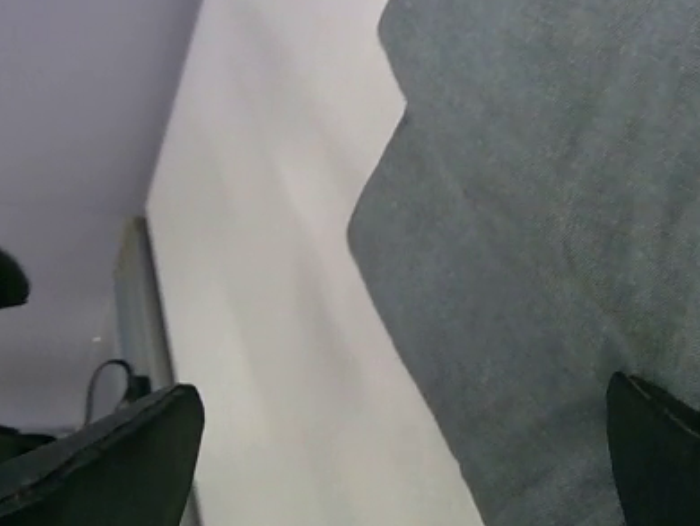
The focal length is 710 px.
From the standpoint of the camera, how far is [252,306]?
35.4 centimetres

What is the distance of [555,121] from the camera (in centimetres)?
15.5

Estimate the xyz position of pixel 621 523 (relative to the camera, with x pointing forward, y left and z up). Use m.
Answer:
(0.129, -0.052, -0.050)

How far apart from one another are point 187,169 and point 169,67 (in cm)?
12.8

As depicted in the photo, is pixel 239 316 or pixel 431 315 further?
pixel 239 316

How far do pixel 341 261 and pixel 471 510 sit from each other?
116mm

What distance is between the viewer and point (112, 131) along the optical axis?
63.1cm

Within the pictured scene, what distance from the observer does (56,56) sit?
1.909 ft

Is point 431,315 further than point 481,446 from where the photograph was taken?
Yes

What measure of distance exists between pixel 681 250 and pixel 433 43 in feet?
0.377

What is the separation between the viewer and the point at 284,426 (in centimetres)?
30.1

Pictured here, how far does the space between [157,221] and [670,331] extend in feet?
1.728

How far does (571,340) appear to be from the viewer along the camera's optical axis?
14.8 centimetres

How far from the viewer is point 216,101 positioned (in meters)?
0.475

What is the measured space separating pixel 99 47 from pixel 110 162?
10.3cm

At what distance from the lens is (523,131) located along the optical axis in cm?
16.5

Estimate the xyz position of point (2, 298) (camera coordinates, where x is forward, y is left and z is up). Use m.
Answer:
(0.215, 0.100, -0.011)

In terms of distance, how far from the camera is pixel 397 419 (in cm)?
22.0

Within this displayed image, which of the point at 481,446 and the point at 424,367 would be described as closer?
the point at 481,446

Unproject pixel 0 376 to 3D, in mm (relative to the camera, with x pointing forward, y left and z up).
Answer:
(757, 355, -117)

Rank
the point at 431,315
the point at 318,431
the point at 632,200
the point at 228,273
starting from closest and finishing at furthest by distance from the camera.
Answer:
the point at 632,200
the point at 431,315
the point at 318,431
the point at 228,273

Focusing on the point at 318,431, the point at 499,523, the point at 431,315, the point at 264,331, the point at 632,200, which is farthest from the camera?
the point at 264,331
